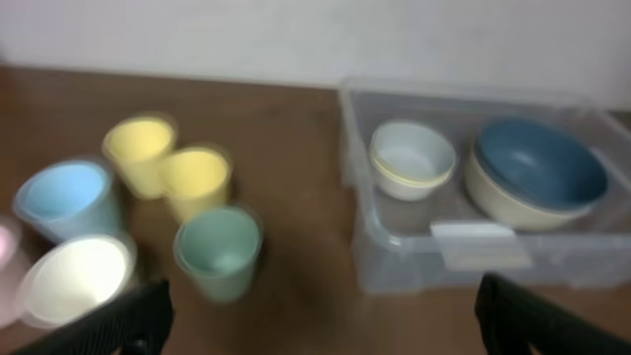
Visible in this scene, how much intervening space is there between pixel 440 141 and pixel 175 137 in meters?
0.414

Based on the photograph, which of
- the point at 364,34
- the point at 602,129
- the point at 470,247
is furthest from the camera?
the point at 364,34

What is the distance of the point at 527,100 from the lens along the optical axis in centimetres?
47.2

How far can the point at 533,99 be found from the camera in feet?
1.546

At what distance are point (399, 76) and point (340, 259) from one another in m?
0.414

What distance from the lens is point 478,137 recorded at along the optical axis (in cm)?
43.2

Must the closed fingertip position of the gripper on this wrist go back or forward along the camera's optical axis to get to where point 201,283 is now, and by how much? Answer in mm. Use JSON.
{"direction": "forward", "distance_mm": 211}

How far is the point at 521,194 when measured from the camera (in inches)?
15.29

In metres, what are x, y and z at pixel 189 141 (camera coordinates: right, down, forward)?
(-0.208, -0.059, 0.519)

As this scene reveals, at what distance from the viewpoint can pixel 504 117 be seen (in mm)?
486

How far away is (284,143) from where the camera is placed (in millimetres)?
537

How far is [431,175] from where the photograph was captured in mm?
472

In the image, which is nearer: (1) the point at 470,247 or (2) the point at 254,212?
(1) the point at 470,247

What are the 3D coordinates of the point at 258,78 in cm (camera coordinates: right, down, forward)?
(-12.0, -20.3, 65.1)

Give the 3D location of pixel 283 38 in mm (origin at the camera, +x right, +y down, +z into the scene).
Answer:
(-63, -258, 593)

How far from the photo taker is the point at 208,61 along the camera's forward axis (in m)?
0.627

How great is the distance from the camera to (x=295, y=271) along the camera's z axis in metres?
0.382

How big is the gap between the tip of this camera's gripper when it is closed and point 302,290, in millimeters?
288

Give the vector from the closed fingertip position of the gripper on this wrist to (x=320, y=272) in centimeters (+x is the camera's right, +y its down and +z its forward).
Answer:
(0.5, 8.0, 28.9)

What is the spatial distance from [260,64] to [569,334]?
2.112 ft

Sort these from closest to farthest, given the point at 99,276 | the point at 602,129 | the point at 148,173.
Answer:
the point at 99,276 < the point at 148,173 < the point at 602,129

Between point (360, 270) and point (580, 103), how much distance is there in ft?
1.335

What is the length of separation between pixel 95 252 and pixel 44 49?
55.0 cm

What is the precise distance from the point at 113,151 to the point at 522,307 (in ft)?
1.432

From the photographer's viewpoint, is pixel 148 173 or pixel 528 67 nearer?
pixel 148 173

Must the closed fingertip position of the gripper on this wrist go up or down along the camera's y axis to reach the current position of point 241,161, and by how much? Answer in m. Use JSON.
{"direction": "up", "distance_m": 0.060}
